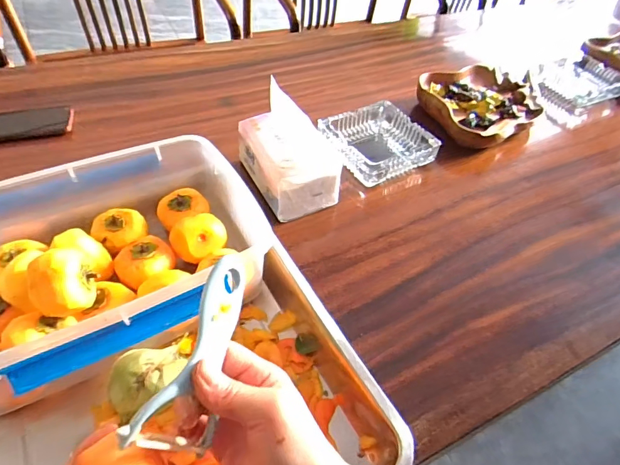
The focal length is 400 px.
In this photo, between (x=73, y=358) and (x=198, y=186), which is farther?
(x=198, y=186)

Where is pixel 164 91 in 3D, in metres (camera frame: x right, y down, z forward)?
(-0.287, -0.280, 0.812)

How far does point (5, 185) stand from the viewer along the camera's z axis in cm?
43.9

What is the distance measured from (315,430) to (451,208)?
0.45m

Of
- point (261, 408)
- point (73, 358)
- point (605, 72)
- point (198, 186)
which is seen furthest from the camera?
point (605, 72)

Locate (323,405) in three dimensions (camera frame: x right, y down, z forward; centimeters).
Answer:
(1.3, 17.0, 39.8)

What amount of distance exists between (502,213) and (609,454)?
1.00m

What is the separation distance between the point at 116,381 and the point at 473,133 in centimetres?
63.1

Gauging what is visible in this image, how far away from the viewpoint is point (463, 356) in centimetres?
45.4

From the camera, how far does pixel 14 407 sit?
1.235 feet

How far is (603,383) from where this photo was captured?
121.7 cm

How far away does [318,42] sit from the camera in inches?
38.39

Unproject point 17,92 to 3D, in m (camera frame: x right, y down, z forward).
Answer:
(-0.549, -0.264, 0.781)

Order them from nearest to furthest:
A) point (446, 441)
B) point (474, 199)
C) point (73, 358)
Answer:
point (73, 358), point (446, 441), point (474, 199)

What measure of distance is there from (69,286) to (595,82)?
1.10 meters

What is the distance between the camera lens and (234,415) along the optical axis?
0.763ft

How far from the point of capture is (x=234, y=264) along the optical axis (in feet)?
0.92

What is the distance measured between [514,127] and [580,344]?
408mm

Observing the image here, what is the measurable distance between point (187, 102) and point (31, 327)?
1.783 feet

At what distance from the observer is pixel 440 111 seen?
72.9cm

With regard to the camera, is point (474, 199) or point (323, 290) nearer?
point (323, 290)

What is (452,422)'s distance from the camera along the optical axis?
400 mm
